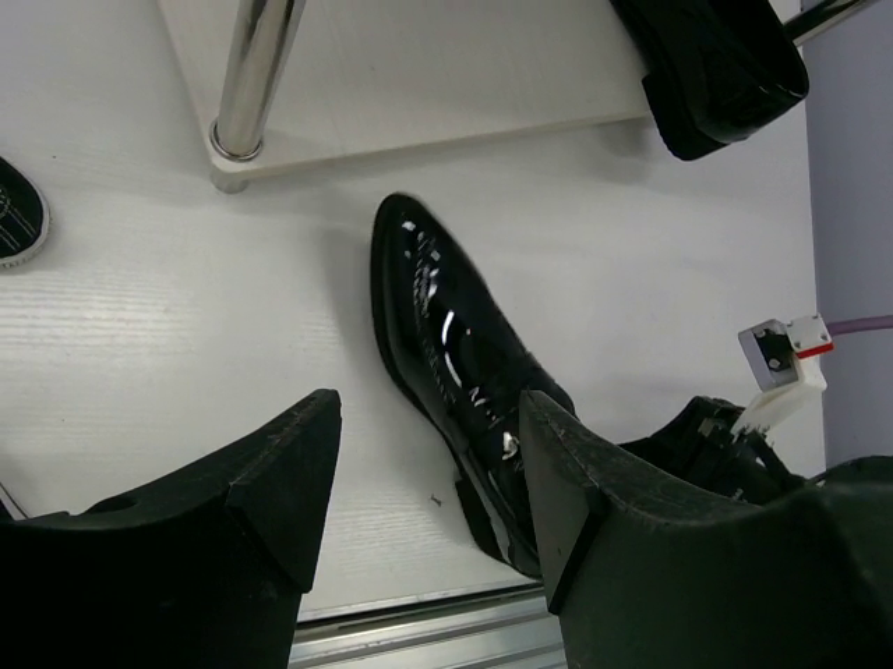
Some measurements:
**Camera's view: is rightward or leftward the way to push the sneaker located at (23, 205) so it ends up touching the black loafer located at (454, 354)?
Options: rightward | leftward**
rightward

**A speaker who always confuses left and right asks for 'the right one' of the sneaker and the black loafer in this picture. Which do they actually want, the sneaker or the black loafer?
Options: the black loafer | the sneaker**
the sneaker

